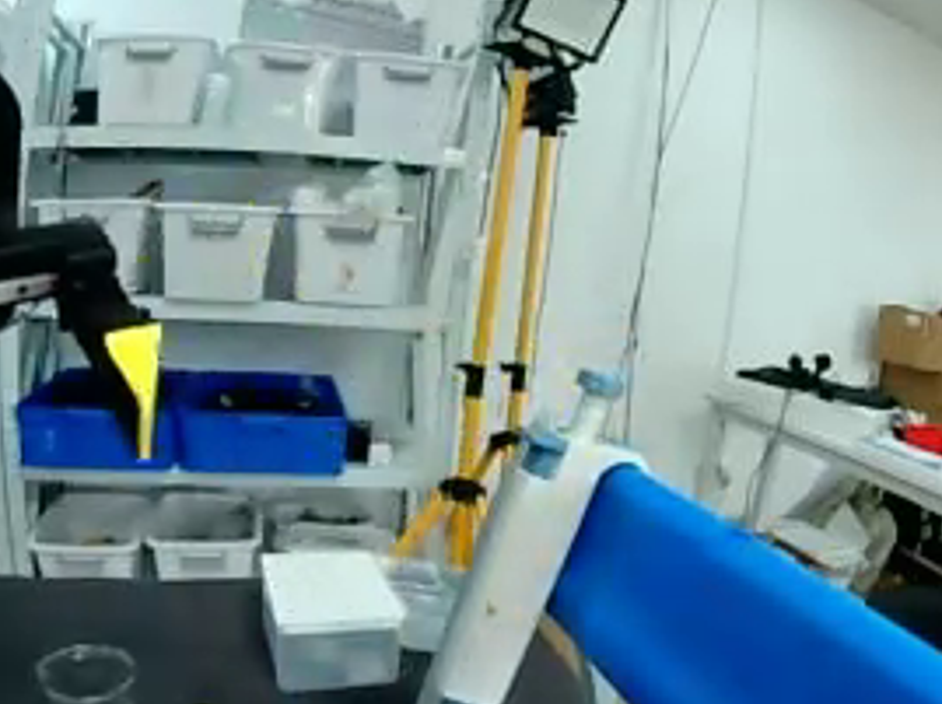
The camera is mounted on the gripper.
Horizontally, relative to the pale box seen at <337, 611>, is the pipette left or right in the picture?
Answer:
right
Is the pale box seen at <337, 611> too wide for a 7 centimeters grip?
Answer:
yes
Camera-relative depth: does the pale box seen at <337, 611> move closer or farther to get to the pipette?
Answer:
closer
